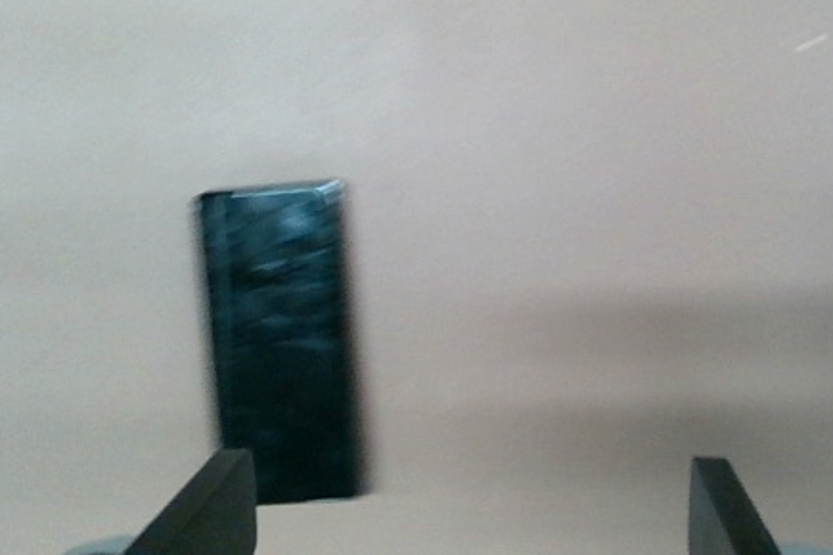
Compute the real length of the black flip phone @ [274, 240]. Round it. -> 6 in
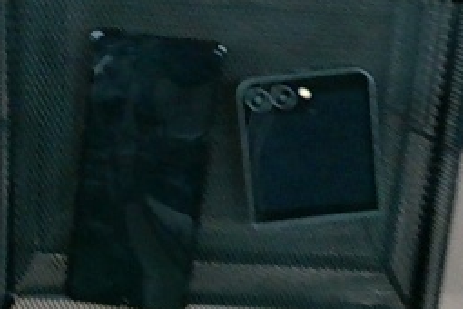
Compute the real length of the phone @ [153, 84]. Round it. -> 6 in
